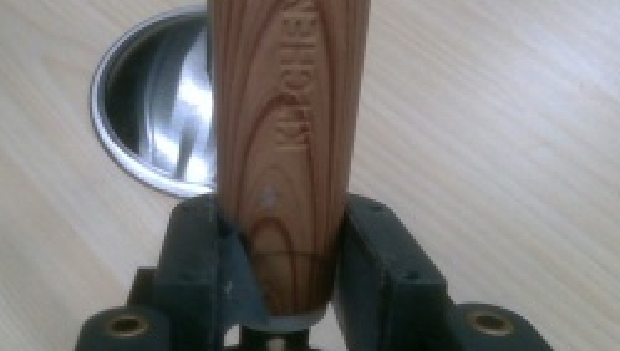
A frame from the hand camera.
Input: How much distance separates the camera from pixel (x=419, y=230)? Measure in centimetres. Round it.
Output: 28 cm
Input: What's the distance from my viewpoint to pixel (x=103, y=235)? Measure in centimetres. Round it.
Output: 25 cm
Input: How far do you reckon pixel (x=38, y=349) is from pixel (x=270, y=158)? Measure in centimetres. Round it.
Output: 19 cm
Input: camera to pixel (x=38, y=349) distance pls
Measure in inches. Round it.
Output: 8 in
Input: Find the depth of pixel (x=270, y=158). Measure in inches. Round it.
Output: 3 in
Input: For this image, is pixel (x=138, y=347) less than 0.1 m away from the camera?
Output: yes
